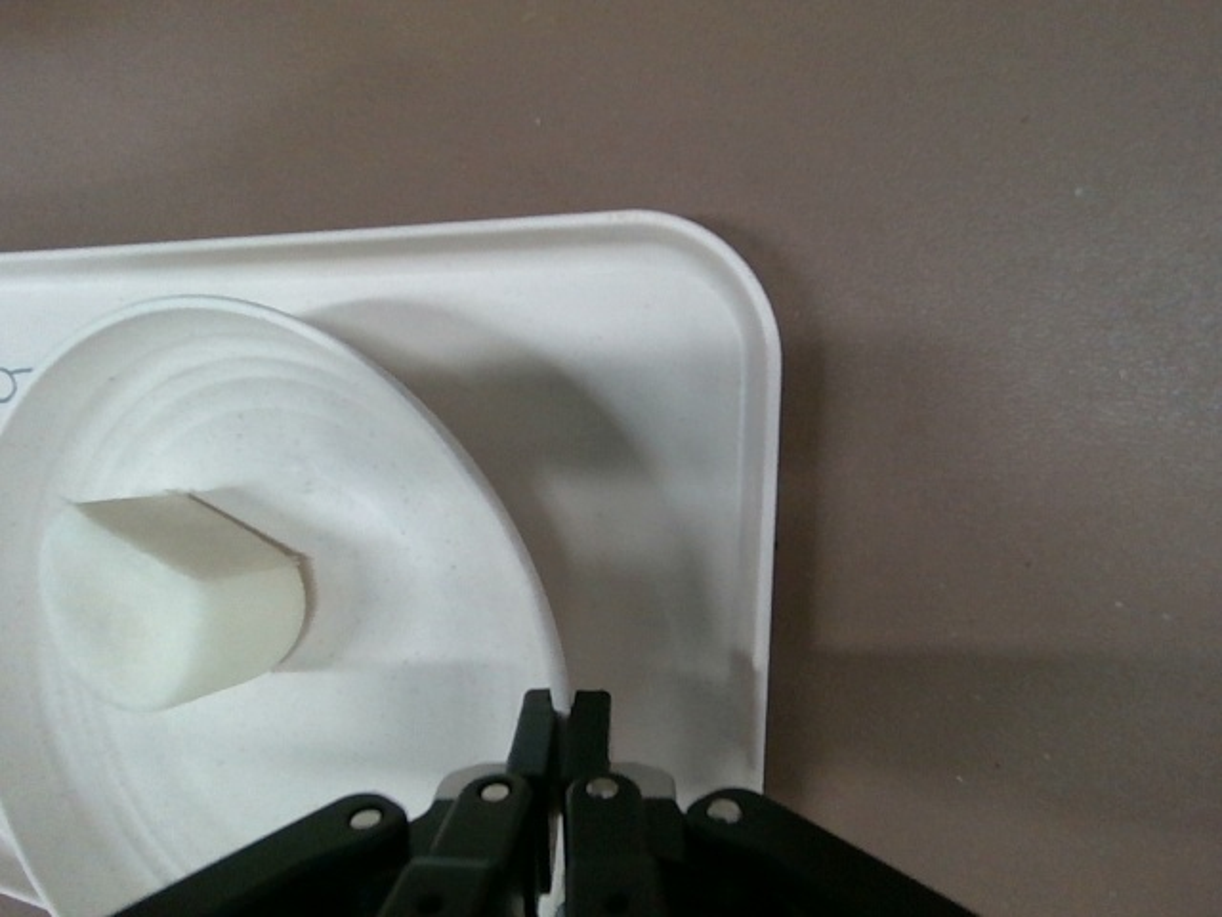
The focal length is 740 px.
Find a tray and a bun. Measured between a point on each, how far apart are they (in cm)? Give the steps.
Tray: pixel (671, 365), depth ≈ 17.8 cm
Bun: pixel (170, 600), depth ≈ 17.2 cm
Offset across the image ≈ 13.0 cm
Depth offset = 17.8 − 17.2 = 0.6 cm
Straight-line distance = √(offset across the image² + depth offset²) = √(13.0² + 0.6²) = 13.0 cm
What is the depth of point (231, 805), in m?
0.223
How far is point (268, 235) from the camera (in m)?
0.214
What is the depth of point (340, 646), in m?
0.206
